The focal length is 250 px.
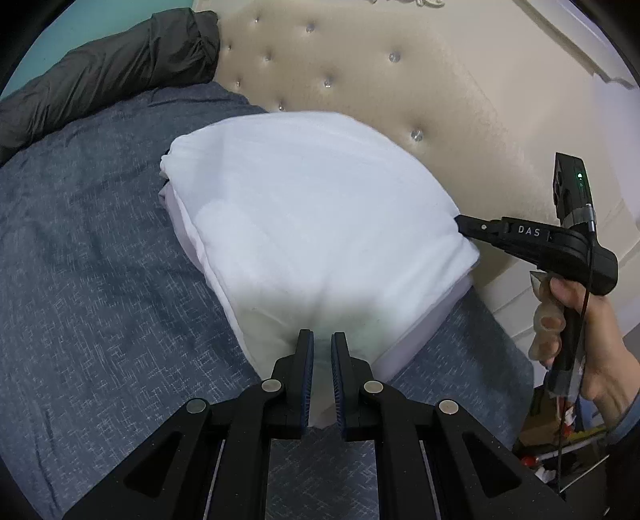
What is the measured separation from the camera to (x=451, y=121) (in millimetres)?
262

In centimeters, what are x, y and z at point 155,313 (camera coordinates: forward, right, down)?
(21.1, -17.2, 4.4)

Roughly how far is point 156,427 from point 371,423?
20.8 cm

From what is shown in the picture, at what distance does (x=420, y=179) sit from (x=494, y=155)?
6.46 inches

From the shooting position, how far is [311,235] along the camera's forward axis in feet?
0.515

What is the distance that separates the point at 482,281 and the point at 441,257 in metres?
0.265

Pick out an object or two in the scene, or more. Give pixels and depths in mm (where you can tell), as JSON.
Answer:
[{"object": "beige tufted headboard", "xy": [360, 72], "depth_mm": 293}, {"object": "blue-grey bedspread", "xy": [88, 288]}, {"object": "folded white garment", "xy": [304, 224], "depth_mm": 161}, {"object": "dark grey duvet", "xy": [112, 68]}]

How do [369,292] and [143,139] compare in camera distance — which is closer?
[369,292]

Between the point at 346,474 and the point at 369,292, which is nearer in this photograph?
the point at 369,292

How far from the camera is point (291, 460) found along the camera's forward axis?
0.173 m

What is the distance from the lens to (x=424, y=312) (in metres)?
0.149

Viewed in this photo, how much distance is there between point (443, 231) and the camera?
18.6 centimetres

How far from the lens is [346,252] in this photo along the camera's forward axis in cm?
15.5

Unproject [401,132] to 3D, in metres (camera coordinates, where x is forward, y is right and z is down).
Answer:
(0.315, 0.120, -0.210)

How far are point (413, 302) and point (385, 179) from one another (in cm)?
11.2

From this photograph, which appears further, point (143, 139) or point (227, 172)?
point (143, 139)

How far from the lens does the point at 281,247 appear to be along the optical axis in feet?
0.489

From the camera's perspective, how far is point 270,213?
163 mm
